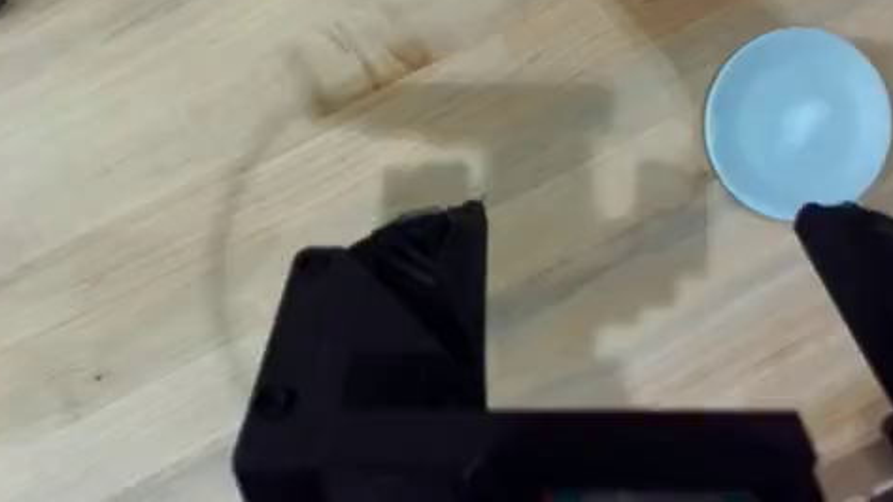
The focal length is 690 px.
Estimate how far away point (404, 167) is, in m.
0.399
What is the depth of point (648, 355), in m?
0.411
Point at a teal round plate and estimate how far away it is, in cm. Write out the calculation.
Position in the image: (797, 127)
Edge pixels: (706, 148), (889, 93)
Apparent span = sqrt((889 - 706)^2 + (148 - 93)^2) = 191 px
Physical span ≈ 11.5 cm
Depth = focal length * physical span / apparent span = 690 * 11.5 / 191 = 41.5 cm
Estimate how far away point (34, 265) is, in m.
0.385
